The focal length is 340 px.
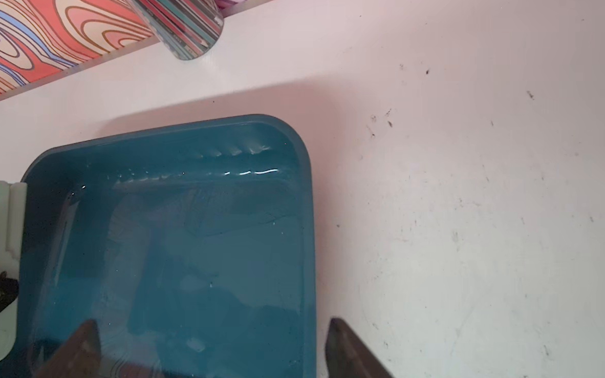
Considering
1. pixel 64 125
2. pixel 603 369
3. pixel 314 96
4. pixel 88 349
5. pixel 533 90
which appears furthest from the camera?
pixel 64 125

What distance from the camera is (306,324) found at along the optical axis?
23.7cm

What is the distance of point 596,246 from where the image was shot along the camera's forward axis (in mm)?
276

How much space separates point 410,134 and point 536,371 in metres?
0.163

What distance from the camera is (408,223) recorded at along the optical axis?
12.01 inches

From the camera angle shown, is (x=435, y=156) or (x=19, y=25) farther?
(x=19, y=25)

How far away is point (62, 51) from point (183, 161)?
357mm

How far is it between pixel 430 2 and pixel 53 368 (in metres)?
0.396

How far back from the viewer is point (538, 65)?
1.037 feet

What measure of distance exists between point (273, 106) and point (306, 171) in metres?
0.128

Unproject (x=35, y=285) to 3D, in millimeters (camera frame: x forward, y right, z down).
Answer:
(368, -322, 112)

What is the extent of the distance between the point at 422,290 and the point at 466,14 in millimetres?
233

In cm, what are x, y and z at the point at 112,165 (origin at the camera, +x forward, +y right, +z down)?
(37.3, -22.7, -2.5)

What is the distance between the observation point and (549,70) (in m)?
0.313

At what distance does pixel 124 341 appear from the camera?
1.093ft

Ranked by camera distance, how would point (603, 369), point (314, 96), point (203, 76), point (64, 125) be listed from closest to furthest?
point (603, 369) → point (314, 96) → point (203, 76) → point (64, 125)

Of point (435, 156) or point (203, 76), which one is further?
point (203, 76)

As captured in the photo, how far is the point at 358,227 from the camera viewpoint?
31.3cm

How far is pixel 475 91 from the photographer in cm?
32.2

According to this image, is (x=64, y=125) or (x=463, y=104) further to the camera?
(x=64, y=125)

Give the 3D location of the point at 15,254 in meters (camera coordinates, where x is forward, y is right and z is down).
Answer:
(0.267, -0.257, 0.058)

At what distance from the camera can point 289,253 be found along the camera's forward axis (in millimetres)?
320

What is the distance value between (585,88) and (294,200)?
0.227m
